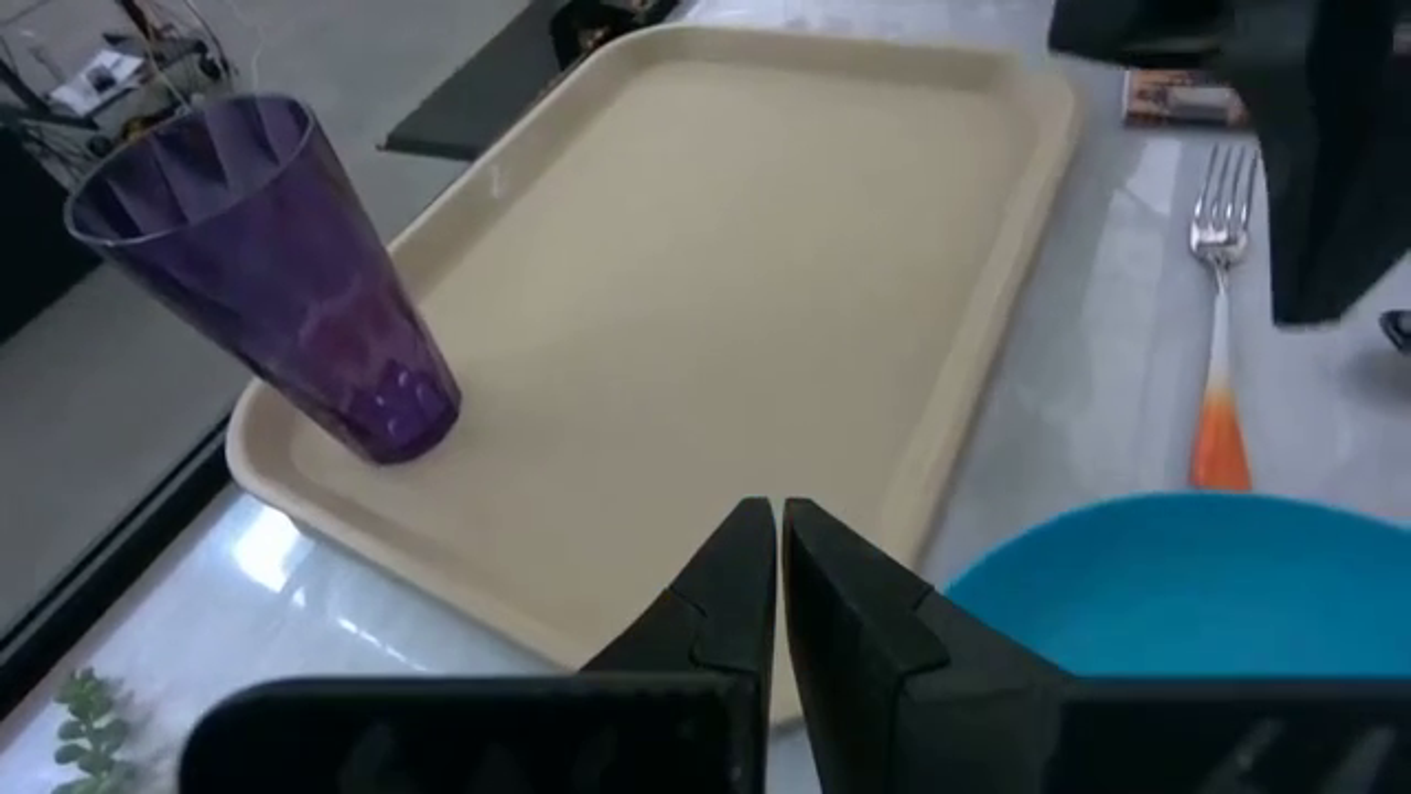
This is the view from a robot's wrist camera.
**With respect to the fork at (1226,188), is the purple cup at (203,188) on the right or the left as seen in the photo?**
Left

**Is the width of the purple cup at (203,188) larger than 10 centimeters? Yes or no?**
No

